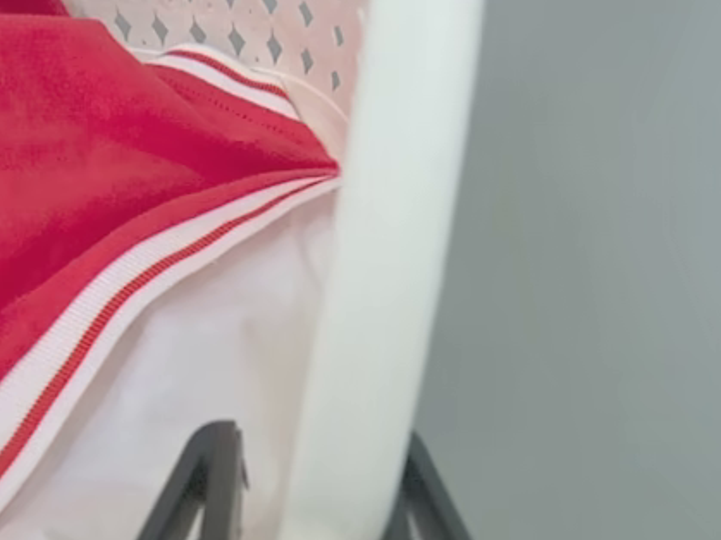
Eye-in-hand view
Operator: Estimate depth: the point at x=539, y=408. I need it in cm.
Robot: 22.6 cm.
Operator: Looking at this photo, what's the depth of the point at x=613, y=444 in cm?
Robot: 22.0 cm.
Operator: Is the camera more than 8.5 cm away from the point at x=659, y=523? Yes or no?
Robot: Yes.
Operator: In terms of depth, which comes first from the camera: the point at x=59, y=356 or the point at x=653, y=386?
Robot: The point at x=59, y=356.
